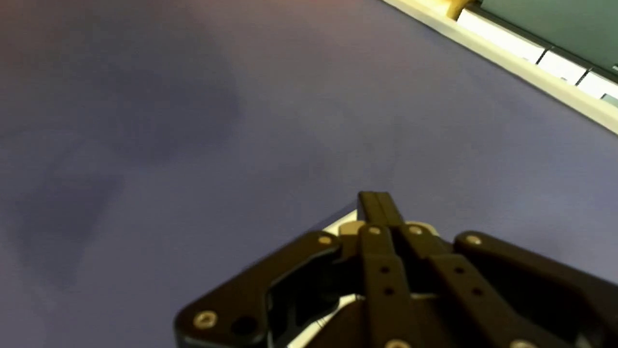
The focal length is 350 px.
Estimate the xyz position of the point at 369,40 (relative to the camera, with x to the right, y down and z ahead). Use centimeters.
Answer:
(7.8, -18.4, 48.3)

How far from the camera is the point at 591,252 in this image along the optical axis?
0.30m

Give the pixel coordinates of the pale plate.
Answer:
[337,224]

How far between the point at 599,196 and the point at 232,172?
353mm

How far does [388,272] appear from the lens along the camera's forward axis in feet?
0.31

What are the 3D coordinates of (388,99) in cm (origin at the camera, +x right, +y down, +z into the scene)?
(8.6, -8.6, 39.9)

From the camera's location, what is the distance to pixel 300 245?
4.56 inches

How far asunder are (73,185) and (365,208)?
0.24 metres

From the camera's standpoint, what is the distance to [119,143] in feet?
0.99

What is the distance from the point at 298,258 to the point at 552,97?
0.48 m

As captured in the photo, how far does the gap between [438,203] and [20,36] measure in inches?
18.29

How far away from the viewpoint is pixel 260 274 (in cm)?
10.1

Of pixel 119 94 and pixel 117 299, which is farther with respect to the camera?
pixel 119 94

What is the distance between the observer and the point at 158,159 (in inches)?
11.84

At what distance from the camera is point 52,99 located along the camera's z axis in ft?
1.06

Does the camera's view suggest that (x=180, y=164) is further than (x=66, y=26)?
No

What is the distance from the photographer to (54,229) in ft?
0.82
